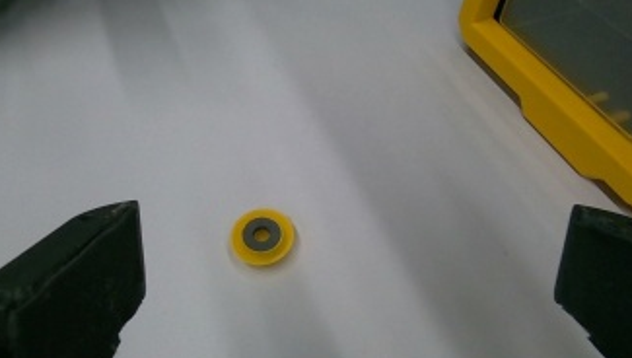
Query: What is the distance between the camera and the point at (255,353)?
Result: It's 17.4 centimeters away.
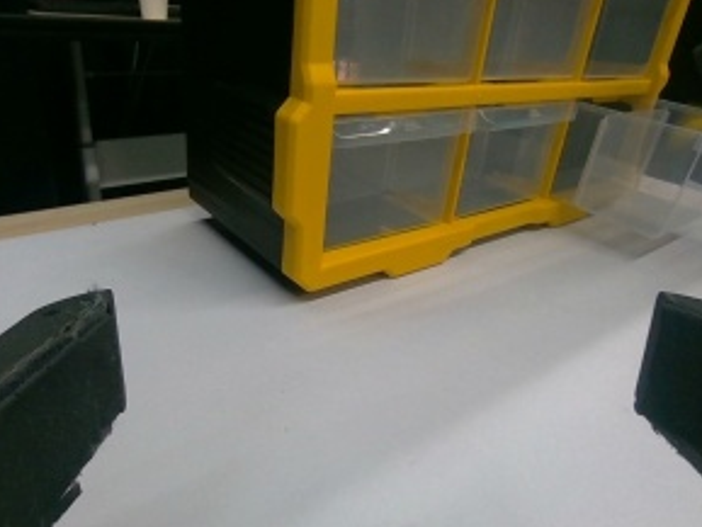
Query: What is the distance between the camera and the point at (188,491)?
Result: It's 19.4 centimeters away.
